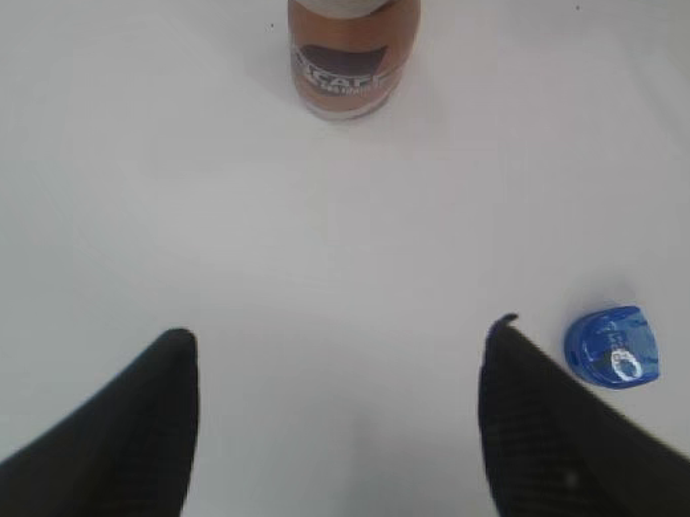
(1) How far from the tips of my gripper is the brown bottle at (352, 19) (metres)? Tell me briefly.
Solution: Right now, the brown bottle at (352, 19) is 0.161 metres from the gripper tips.
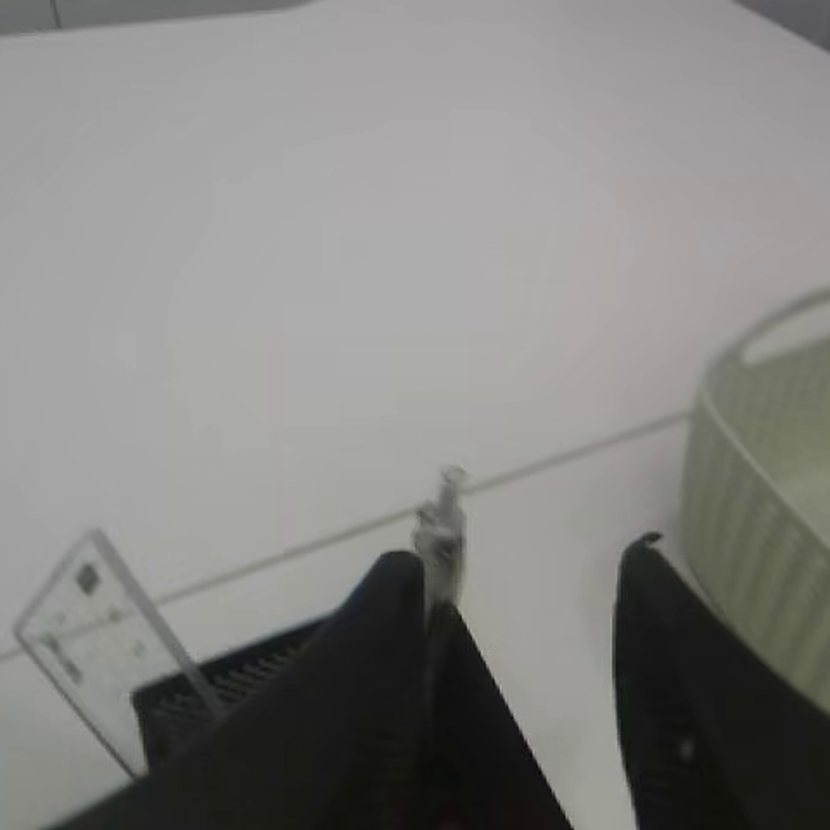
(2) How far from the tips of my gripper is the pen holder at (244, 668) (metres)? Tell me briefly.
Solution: Right now, the pen holder at (244, 668) is 0.093 metres from the gripper tips.
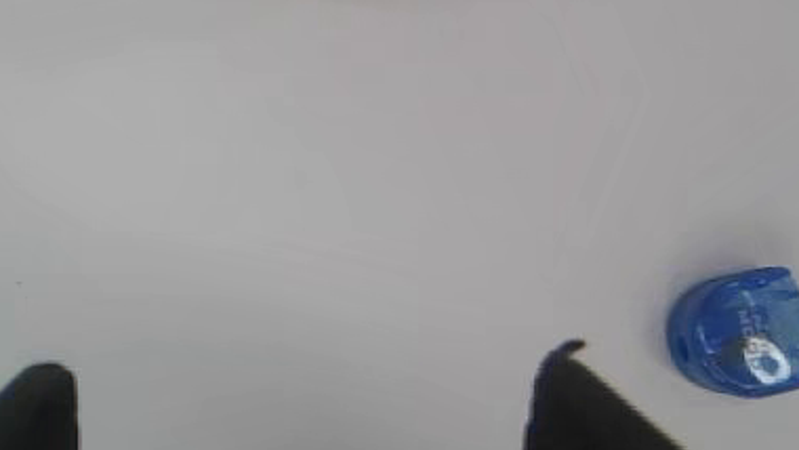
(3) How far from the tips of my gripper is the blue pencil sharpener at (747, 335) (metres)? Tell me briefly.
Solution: Right now, the blue pencil sharpener at (747, 335) is 0.231 metres from the gripper tips.
